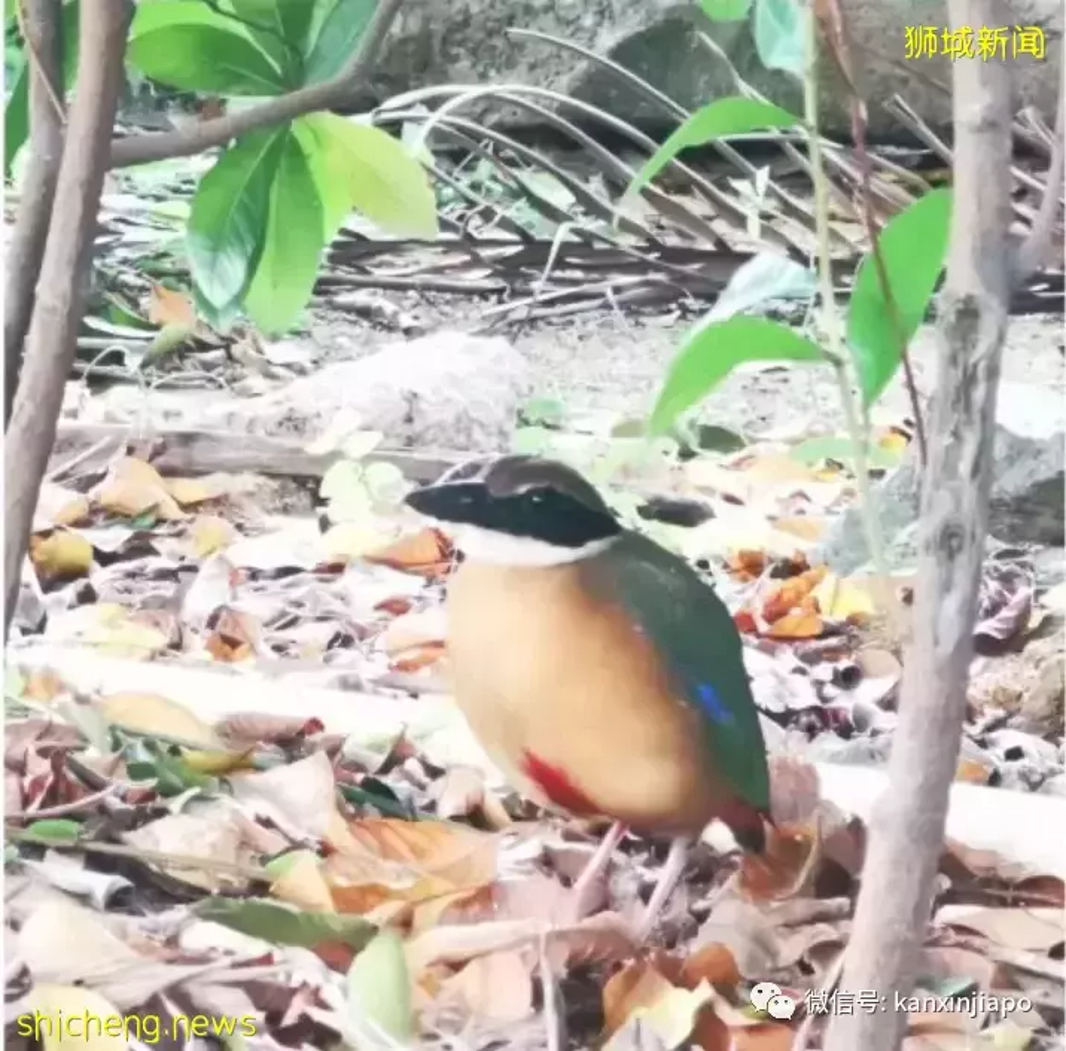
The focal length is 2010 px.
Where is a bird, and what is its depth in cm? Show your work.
Position in the image: (597, 664)
Opposite edges: (463, 463), (754, 852)
Apparent span = √((754 − 463)² + (852 − 463)²) = 486 px
Physical span ≈ 16.0 cm
Distance = focal length × physical span / apparent span = 2010 × 16.0 / 486 = 66.2 cm
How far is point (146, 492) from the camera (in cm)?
70.4
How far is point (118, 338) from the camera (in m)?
0.70
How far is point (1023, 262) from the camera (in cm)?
61.1
